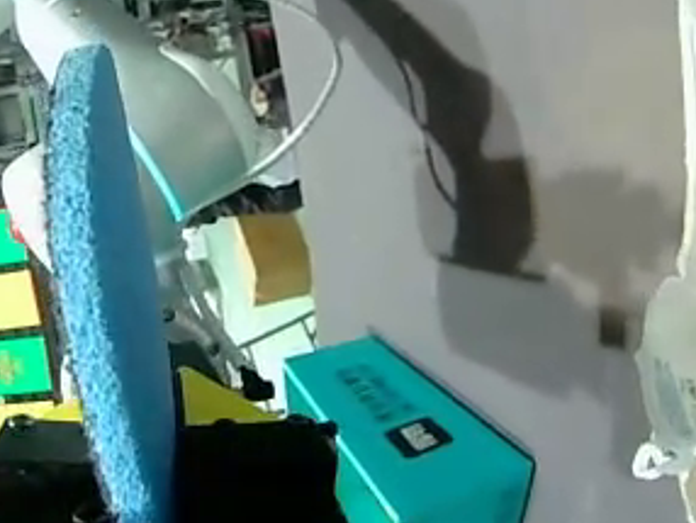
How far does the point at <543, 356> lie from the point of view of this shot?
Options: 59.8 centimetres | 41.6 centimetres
41.6 centimetres

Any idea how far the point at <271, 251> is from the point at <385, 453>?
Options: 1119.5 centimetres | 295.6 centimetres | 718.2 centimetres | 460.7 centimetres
295.6 centimetres

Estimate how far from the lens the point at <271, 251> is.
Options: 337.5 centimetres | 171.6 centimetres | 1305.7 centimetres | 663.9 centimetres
337.5 centimetres

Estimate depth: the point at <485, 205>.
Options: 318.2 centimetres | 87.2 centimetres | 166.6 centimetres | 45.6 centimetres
45.6 centimetres

